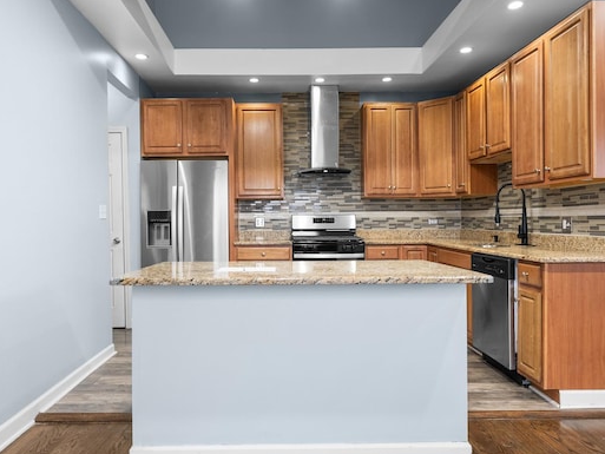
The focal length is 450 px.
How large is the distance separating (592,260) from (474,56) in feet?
7.16

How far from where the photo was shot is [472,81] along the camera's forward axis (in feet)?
15.9

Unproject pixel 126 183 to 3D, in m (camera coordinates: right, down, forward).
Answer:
(-1.81, -0.45, 4.55)

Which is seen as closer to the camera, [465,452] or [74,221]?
[465,452]

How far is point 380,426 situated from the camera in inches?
83.4

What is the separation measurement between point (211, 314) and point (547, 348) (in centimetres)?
202

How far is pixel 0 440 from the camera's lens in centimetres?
220

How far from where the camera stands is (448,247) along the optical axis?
13.5ft

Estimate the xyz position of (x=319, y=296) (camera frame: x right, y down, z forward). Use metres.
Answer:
(0.08, 0.33, 2.11)

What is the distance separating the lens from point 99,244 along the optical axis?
3.42 metres

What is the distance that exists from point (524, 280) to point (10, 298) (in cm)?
304

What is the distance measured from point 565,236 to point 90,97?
3653mm

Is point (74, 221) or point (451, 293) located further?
point (74, 221)

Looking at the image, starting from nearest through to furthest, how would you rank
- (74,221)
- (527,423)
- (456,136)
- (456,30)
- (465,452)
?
(465,452)
(527,423)
(74,221)
(456,30)
(456,136)

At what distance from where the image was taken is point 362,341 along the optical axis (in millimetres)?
2120

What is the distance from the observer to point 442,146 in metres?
4.75

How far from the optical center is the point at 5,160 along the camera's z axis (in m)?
2.29

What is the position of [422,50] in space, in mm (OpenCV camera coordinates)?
(1167, -1721, 4426)

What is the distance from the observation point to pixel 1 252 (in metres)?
2.24

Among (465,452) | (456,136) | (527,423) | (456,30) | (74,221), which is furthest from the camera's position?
(456,136)

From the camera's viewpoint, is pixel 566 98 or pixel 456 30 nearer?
pixel 566 98

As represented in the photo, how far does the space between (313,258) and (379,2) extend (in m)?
2.41

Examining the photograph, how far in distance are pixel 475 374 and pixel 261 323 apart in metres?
1.97
